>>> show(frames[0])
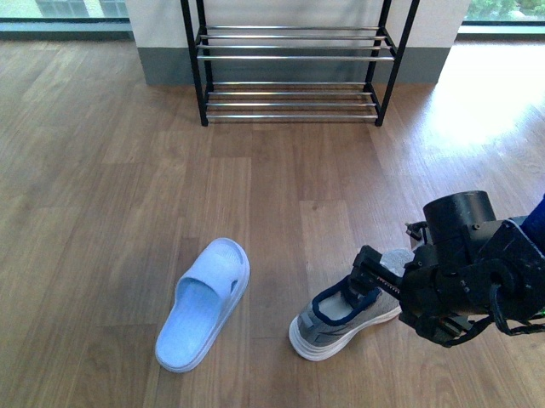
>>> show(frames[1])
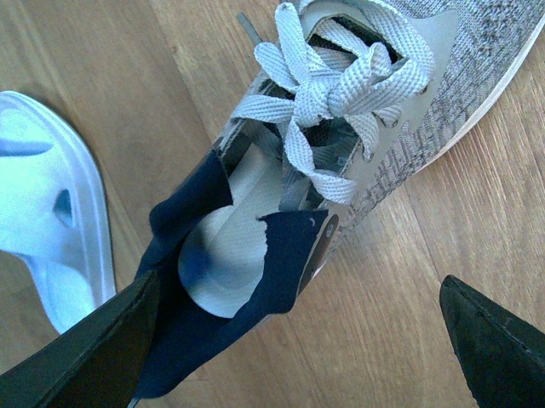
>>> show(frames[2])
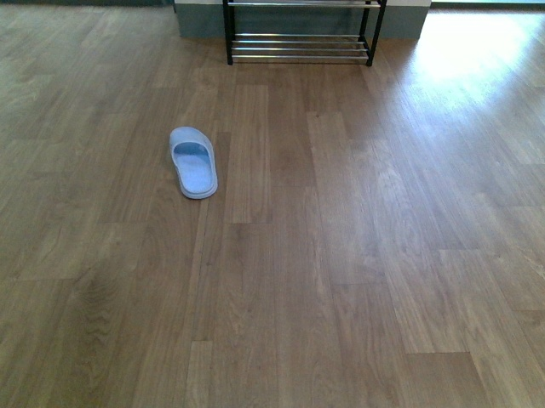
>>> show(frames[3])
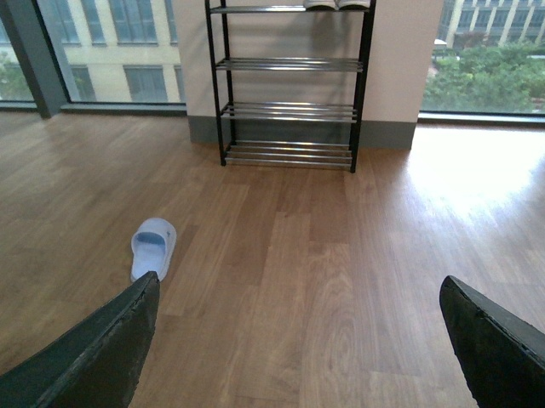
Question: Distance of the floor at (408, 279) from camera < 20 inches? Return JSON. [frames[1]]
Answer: {"answer": true}

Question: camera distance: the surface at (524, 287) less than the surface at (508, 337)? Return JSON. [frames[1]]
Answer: {"answer": false}

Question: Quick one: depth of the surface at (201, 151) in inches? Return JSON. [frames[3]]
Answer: {"answer_in": 55.2}

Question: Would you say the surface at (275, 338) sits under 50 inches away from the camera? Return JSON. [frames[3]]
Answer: {"answer": true}

